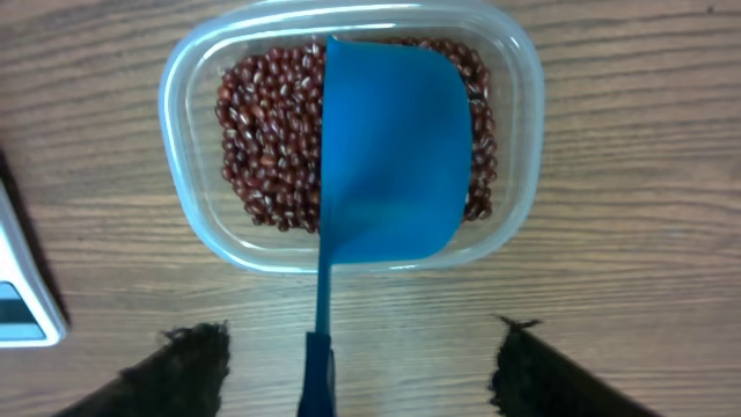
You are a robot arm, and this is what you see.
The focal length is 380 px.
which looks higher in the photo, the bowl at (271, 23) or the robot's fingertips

the bowl at (271, 23)

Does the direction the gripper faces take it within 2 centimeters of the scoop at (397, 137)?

no

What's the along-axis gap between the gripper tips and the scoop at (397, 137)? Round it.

4 centimeters

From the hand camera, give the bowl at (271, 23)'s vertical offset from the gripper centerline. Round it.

up: 8 centimeters

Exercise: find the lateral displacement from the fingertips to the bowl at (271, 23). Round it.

left: 4 centimeters

